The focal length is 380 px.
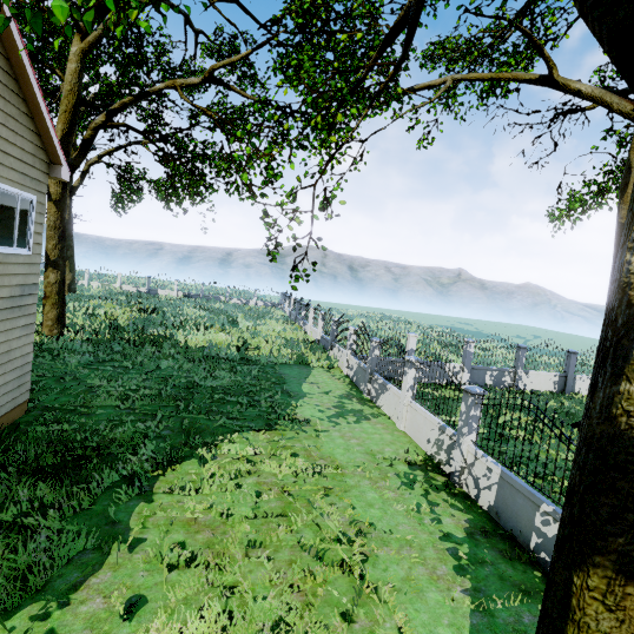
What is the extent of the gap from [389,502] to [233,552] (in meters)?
3.63

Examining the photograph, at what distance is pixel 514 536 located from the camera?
771 cm

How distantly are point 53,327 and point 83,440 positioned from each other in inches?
431

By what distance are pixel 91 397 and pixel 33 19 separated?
10681 millimetres

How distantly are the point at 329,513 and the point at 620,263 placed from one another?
6476 mm

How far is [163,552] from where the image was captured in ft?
19.1

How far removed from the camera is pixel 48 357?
14.5 meters

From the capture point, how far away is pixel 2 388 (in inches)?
332

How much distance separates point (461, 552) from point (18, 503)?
7.40 meters

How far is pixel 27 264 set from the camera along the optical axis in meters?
8.72

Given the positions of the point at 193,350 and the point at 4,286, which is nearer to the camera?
the point at 4,286

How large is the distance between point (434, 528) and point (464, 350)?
14.0 meters

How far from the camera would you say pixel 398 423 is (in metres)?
12.6

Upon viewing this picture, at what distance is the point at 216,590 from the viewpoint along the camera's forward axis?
5.29 m

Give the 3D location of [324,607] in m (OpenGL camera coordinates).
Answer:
(0.09, -3.92, -5.31)

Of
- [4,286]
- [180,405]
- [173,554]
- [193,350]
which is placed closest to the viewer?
[173,554]

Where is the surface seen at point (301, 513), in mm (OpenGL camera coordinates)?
(-313, -3663, -7260)

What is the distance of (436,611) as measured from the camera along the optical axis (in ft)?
18.2

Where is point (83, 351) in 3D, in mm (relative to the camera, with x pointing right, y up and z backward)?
(-10123, -1470, -16048)

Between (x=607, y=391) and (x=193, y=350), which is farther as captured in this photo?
(x=193, y=350)

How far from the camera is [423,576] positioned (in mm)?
6154

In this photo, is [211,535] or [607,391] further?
[211,535]

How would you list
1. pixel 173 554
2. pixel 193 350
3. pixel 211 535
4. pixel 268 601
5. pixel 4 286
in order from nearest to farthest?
pixel 268 601
pixel 173 554
pixel 211 535
pixel 4 286
pixel 193 350
